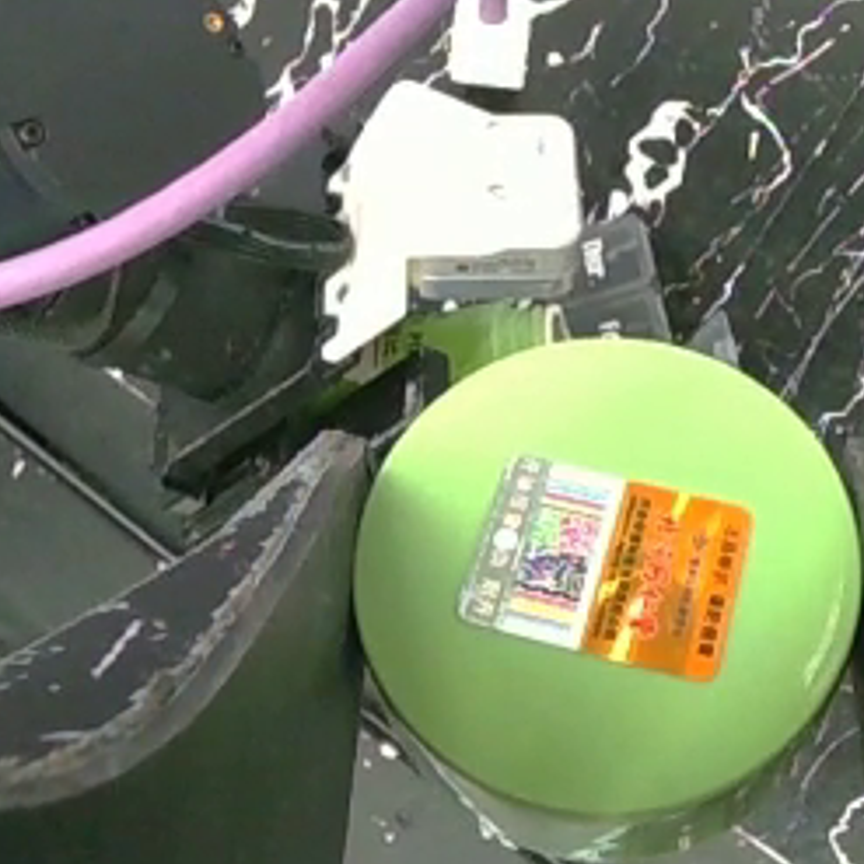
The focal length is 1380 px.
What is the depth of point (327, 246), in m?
0.346
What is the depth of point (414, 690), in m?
0.122
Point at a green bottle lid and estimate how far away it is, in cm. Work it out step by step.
Position in the image: (610, 571)
Opposite edges: (432, 406), (781, 755)
Size in pixels = sqrt((781 - 432)^2 + (755 - 406)^2) = 494 px
Real size ≈ 4.7 cm
Distance from the camera = focal length * real size / size in pixels = 1380 * 4.7 / 494 = 13.1 cm
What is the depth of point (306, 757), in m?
0.108
